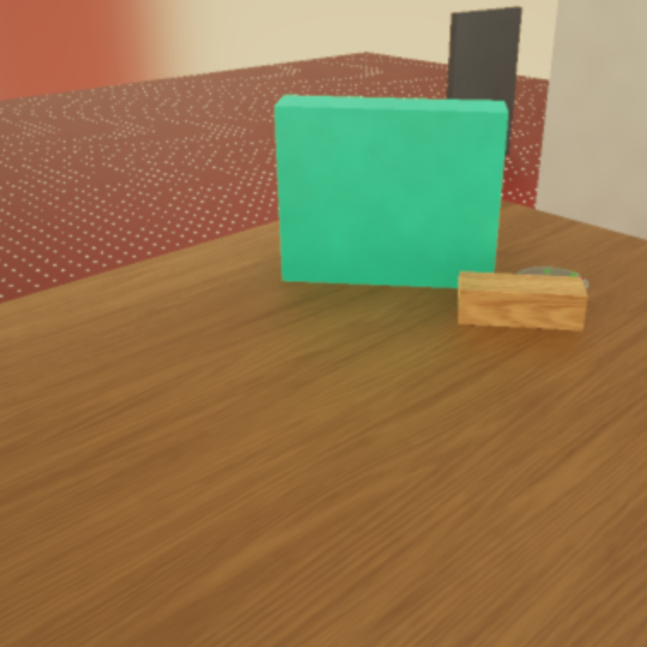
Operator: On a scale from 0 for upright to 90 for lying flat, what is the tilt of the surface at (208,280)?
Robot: 90°
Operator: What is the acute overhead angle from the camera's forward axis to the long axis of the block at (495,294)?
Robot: 81°
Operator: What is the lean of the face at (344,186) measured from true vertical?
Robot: 0°
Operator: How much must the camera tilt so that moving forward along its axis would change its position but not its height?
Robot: 27°
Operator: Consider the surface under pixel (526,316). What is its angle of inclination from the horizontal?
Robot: 90°
